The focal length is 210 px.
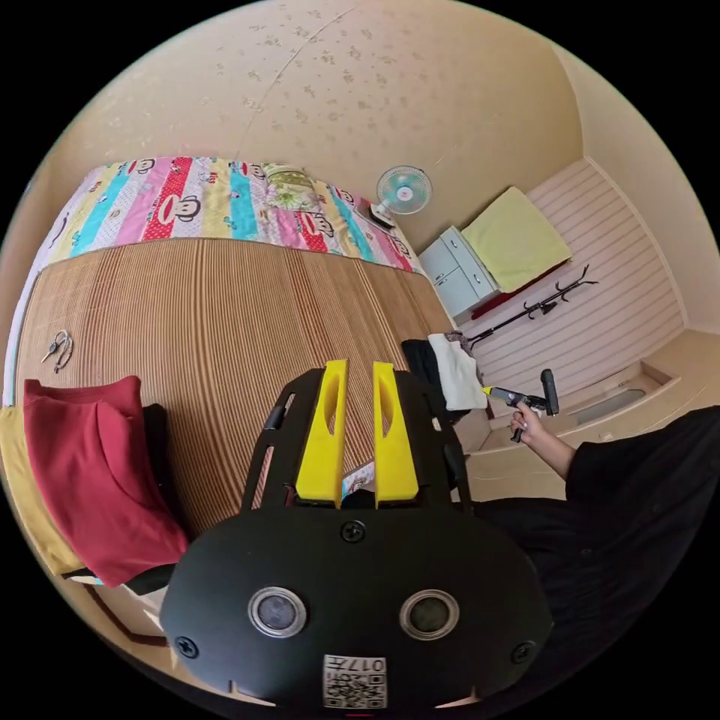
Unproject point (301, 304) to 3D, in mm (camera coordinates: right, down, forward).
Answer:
(-205, -203, 662)

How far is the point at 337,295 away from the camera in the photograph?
0.77m

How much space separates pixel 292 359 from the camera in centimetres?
56.7

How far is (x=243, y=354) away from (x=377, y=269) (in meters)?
0.79

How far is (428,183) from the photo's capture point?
987mm

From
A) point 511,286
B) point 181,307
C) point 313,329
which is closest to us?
point 181,307

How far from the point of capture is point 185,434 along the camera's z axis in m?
0.34

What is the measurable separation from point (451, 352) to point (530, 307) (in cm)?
170.2

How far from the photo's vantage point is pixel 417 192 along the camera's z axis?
3.472 feet

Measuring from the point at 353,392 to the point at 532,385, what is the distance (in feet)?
7.66

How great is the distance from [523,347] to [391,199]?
6.496 ft

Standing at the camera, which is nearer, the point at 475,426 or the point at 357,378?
the point at 357,378

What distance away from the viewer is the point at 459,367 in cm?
85.4

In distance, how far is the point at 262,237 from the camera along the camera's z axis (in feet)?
2.16

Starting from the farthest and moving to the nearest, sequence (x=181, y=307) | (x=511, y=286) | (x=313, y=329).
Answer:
(x=511, y=286) → (x=313, y=329) → (x=181, y=307)

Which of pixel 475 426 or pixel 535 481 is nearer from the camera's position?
pixel 535 481

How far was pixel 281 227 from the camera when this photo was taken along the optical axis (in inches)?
29.61

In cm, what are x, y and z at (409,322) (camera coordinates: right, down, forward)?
(21.7, -21.0, 98.9)

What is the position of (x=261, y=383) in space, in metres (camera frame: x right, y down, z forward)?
(-0.254, 0.042, 0.487)

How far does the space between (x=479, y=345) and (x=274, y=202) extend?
2.42 metres

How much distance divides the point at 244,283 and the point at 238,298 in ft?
0.21

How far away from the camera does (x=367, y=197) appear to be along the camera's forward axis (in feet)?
4.37

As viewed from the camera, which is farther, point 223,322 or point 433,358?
point 433,358
